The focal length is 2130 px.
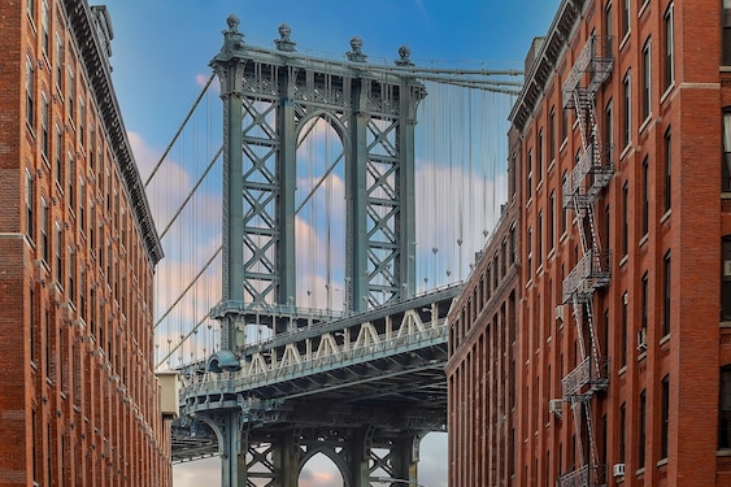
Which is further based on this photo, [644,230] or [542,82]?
[542,82]

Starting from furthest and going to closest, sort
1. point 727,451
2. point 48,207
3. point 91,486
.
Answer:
point 91,486
point 48,207
point 727,451

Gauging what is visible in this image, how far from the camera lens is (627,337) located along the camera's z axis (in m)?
60.5

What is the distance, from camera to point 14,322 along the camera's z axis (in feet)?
187

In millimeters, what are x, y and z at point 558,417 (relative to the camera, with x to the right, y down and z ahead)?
(6823, 6136, 75059)

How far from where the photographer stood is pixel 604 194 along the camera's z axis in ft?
216

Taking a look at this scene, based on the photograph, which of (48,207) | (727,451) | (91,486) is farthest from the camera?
(91,486)

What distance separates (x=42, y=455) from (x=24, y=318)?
16.7 ft

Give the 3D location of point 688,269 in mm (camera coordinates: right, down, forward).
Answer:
(8162, 655, 53729)

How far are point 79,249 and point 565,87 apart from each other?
18.2m

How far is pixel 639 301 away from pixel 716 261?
5.72 metres

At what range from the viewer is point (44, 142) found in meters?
64.8

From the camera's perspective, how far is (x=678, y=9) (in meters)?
55.0

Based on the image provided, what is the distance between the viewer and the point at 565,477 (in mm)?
69627

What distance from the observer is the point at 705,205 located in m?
54.0

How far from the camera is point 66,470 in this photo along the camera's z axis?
68988 mm

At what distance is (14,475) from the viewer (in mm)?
56235

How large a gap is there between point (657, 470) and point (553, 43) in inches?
898

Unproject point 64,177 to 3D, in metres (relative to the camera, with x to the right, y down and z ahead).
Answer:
(-9.91, -2.18, 69.88)

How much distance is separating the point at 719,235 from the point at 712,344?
2.82 meters

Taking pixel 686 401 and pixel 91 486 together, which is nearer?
pixel 686 401

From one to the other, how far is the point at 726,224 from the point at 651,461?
6.81 metres

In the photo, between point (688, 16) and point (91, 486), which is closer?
point (688, 16)
